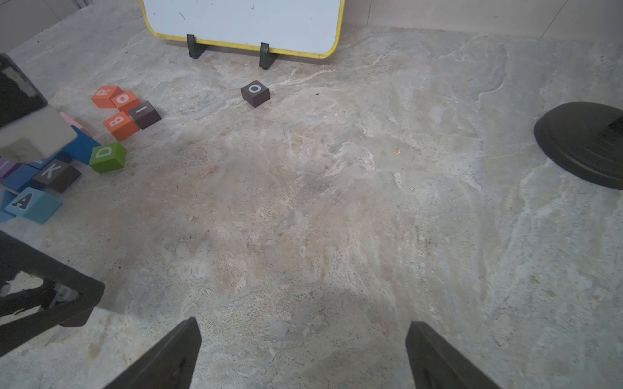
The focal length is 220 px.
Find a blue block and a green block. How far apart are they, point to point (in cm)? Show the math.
Blue block: pixel (79, 149), depth ≈ 27.7 cm
Green block: pixel (107, 156), depth ≈ 26.7 cm
Difference in the image plane ≈ 4.5 cm
Depth difference = 27.7 - 26.7 = 1.0 cm
Total distance = √(difference in the image plane² + depth difference²) = √(4.5² + 1.0²) = 4.6 cm
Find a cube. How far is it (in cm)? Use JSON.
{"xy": [143, 114], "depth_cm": 30.5}
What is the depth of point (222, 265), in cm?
20.8
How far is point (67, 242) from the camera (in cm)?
23.0
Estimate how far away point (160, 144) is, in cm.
29.7
